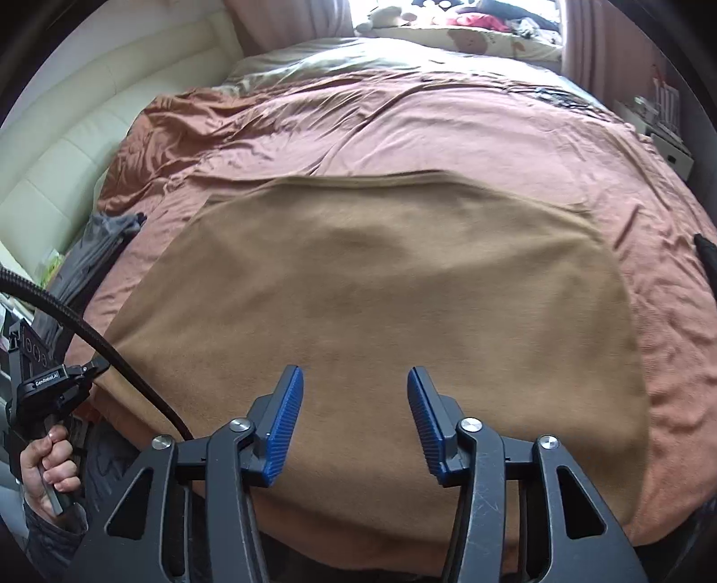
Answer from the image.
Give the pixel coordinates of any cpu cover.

I'd need a view that shows the cpu cover, and this one doesn't.

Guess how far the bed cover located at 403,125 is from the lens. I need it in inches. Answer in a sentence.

The bed cover located at 403,125 sits 20.1 inches from the camera.

